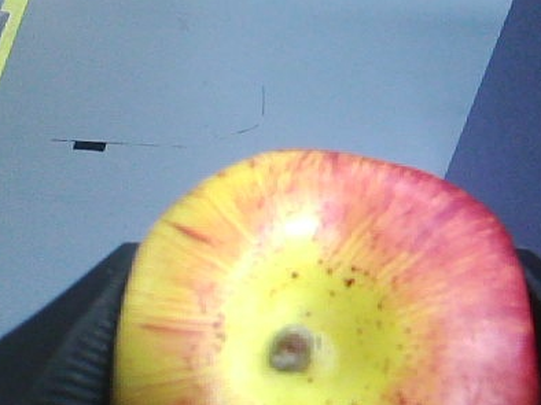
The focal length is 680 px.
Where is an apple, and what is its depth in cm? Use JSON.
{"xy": [324, 321], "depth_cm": 9.6}
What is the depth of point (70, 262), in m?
1.236
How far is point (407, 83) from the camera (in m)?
1.558
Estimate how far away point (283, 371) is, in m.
0.092
